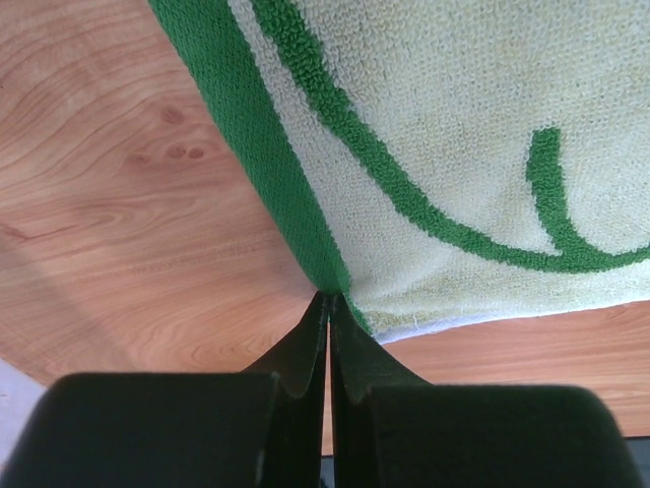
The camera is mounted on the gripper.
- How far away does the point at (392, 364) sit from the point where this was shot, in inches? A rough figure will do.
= 3
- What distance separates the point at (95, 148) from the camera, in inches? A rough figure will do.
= 4
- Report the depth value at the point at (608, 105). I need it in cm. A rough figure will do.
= 9
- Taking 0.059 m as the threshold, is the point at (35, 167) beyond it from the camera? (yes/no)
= Yes.
